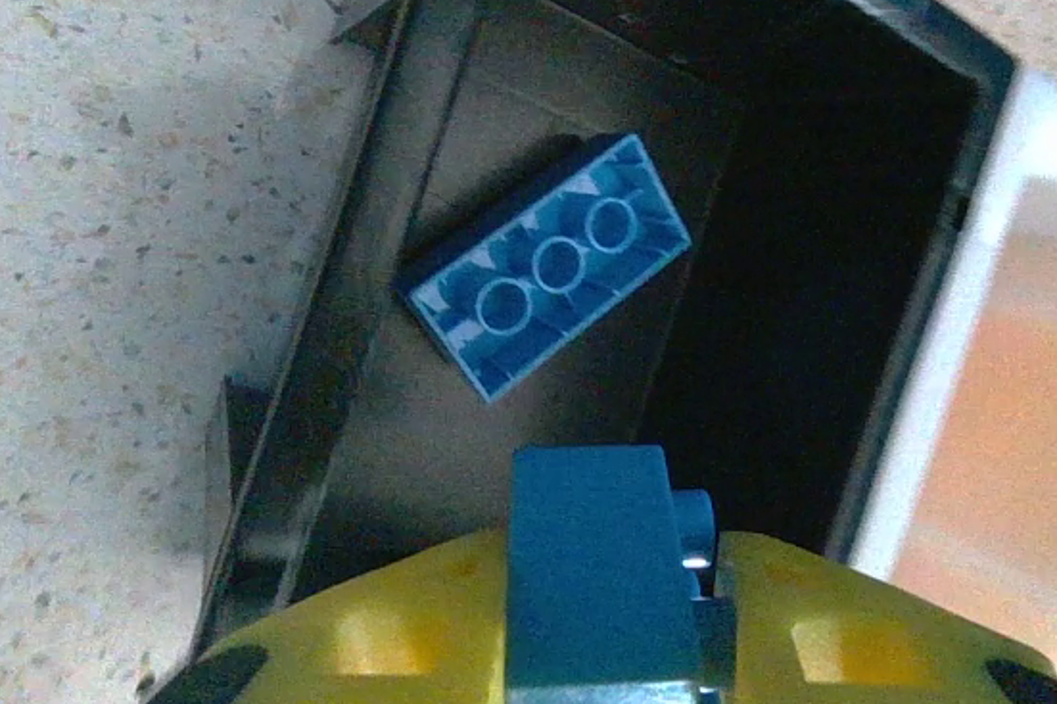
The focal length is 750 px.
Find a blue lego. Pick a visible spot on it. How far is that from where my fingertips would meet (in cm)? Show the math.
Where the fingertips would meet: at (622, 574), depth ≈ 9.3 cm
Blue lego: at (566, 248), depth ≈ 17.3 cm
Ahead = object depth − fingertip depth = 17.3 − 9.3 = 8.0 cm
Right of the fingertips ≈ -1.2 cm
Down from the fingertips ≈ -4.6 cm
Total distance = √(ahead² + right² + down²) = √(8.0² + (-1.2)² + (-4.6)²) = 9.3 cm
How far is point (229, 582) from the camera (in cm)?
10.1
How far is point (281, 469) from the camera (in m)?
0.10
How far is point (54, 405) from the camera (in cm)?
15.2
